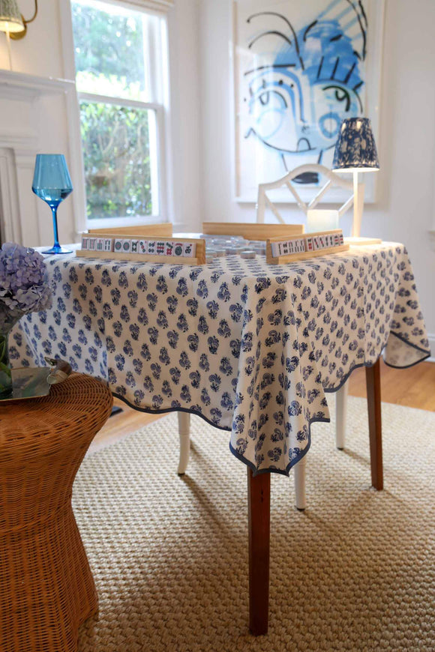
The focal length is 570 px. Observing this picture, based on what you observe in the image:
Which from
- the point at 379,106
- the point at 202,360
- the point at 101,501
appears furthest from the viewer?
the point at 379,106

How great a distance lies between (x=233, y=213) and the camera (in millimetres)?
3869

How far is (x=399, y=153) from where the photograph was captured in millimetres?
3105

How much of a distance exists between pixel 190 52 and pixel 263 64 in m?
0.57

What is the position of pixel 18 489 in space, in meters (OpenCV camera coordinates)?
(-0.37, 0.30, 1.04)

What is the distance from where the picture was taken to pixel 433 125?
2.96m

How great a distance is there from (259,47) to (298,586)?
10.4ft

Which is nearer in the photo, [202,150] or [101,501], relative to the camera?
[101,501]

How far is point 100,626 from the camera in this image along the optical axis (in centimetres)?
127

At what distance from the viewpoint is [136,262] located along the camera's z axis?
131cm

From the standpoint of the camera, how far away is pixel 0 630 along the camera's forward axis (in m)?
1.09

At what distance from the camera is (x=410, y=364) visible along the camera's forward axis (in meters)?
1.76

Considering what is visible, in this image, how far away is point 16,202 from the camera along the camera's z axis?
8.91 ft

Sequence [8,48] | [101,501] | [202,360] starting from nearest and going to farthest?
1. [202,360]
2. [101,501]
3. [8,48]

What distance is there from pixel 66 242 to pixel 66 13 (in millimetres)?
1149

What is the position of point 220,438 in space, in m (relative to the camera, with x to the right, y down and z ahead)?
(0.01, 0.45, 2.26)

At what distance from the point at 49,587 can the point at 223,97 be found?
131 inches

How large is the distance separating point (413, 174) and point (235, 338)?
7.84 feet

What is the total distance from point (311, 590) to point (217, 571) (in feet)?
0.80

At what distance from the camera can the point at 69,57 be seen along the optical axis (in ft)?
9.55

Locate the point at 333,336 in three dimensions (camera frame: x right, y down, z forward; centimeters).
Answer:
(27, 3, 130)

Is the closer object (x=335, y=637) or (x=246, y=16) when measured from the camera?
(x=335, y=637)

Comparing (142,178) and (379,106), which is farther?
(142,178)
